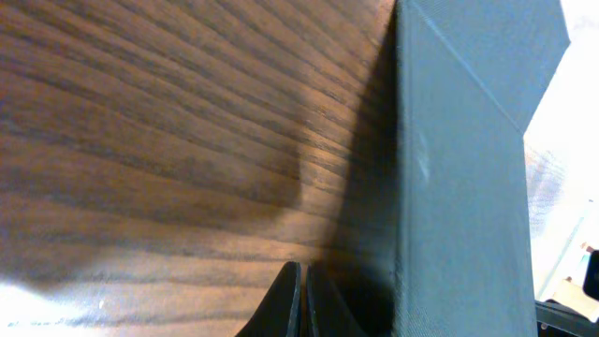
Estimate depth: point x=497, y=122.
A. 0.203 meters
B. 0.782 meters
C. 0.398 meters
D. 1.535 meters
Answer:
A
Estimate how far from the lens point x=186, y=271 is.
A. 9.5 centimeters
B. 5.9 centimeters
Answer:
A
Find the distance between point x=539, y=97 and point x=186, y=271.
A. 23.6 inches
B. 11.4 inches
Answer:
B
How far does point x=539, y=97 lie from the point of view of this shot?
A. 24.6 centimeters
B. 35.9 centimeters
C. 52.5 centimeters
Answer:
A
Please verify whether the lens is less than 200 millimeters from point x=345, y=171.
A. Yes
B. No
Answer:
A
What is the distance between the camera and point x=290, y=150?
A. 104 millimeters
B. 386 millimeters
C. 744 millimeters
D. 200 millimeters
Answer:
A
